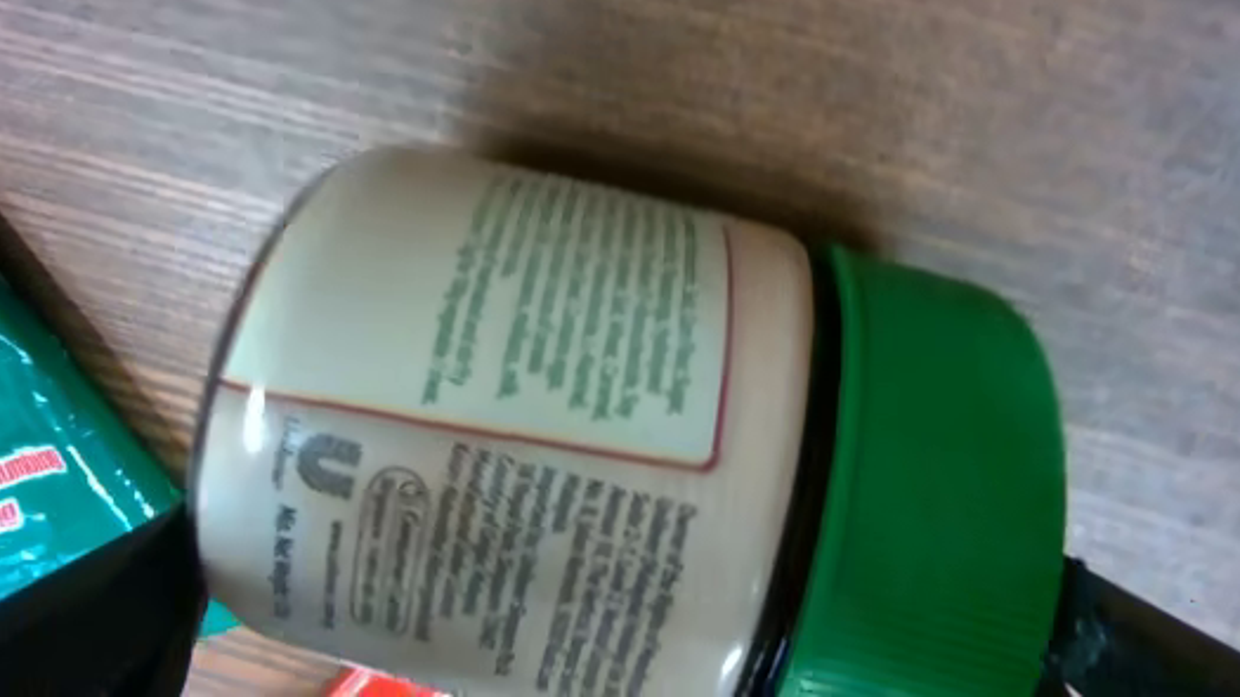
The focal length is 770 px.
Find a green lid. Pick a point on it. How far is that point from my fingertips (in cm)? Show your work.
Where the fingertips would meet: at (577, 550), depth ≈ 9.5 cm
Green lid: at (929, 603), depth ≈ 7.2 cm
Forward = object depth - fingertip depth = 7.2 - 9.5 = -2.3 cm
Right of the fingertips ≈ 3.3 cm
Down from the fingertips ≈ -0.3 cm
Distance = sqrt(forward^2 + right^2 + down^2) = sqrt((-2.3)^2 + 3.3^2 + (-0.3)^2) = 4.0 cm
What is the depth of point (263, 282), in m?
0.08
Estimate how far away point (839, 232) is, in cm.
12.0
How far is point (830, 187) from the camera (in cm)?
11.7
